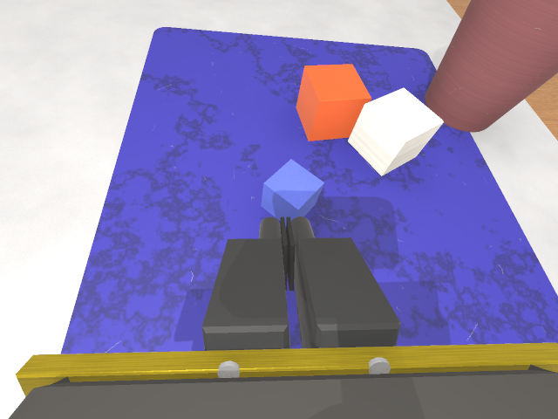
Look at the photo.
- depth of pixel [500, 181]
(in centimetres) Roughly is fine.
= 21
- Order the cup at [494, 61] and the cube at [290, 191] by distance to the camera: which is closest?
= cube
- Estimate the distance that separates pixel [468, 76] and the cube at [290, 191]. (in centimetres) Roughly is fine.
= 16
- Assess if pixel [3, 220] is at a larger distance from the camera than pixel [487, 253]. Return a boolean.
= False
